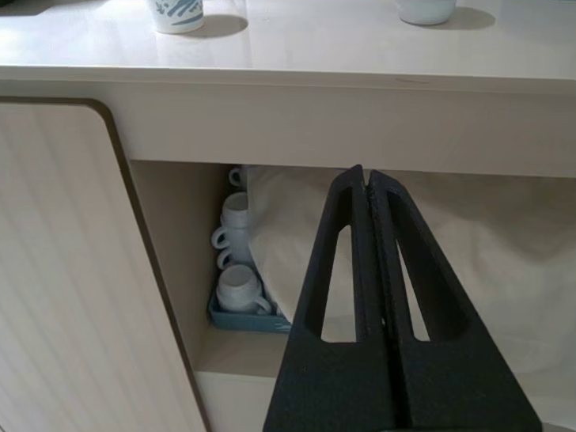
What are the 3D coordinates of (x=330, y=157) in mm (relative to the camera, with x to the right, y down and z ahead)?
(43, -59, 518)

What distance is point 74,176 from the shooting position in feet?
1.862

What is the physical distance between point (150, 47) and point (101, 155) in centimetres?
12.1

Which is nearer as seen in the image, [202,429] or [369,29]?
[369,29]

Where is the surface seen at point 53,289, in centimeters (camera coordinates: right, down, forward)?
(-30.9, 9.7, 70.3)

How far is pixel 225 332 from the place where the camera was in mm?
856

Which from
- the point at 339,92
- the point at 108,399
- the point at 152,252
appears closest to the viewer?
the point at 339,92

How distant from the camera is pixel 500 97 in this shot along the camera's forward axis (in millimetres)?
443

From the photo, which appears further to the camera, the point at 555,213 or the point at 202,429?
the point at 202,429

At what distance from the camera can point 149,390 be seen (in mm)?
832

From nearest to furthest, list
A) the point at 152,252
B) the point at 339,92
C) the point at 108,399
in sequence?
the point at 339,92 → the point at 152,252 → the point at 108,399

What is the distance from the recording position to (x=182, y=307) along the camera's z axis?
2.471 feet

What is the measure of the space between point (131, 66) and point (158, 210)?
0.698ft

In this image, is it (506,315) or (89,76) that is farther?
(506,315)

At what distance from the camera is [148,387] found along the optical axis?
2.706 feet

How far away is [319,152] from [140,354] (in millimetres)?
442

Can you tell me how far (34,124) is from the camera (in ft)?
1.743

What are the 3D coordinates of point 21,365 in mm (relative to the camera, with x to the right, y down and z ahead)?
(-419, 235, 844)

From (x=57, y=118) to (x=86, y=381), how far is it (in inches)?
19.33

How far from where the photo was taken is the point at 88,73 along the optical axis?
0.494m

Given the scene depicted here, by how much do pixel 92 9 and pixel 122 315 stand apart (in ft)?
1.286

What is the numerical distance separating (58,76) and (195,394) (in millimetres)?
526

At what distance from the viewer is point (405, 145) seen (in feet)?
1.619
